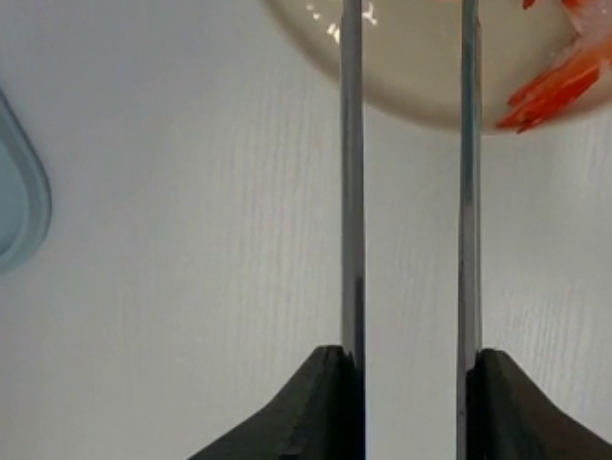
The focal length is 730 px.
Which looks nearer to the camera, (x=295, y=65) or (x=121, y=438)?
(x=295, y=65)

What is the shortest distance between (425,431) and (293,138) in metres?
0.146

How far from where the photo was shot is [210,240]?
0.341 m

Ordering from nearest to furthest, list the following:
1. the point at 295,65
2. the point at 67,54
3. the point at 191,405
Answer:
1. the point at 295,65
2. the point at 67,54
3. the point at 191,405

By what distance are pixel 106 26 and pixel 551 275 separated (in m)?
0.218

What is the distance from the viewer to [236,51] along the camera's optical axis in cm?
31.7

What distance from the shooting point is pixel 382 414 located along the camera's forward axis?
1.102 feet

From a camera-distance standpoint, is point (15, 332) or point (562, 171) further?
point (15, 332)

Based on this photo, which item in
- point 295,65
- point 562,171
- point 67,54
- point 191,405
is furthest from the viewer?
point 191,405

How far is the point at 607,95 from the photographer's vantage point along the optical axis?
0.874 ft

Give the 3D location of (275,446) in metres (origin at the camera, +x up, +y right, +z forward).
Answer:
(-0.028, -0.004, 0.095)

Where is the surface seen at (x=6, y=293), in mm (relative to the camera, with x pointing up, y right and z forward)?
(-32, -144, 378)

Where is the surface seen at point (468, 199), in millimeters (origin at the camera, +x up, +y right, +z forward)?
(13, 67, 296)

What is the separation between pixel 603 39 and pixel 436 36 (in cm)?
6.4

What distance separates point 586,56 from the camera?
263 mm

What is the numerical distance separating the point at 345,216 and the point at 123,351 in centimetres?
13.5

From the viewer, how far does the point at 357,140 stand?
304 mm

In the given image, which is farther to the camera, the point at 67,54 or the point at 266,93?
the point at 67,54

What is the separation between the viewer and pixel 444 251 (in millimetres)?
310

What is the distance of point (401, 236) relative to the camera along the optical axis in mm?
314

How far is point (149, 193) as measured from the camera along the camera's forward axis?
1.130 ft

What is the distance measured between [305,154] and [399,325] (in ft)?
0.282

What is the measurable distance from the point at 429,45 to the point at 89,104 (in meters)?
0.154
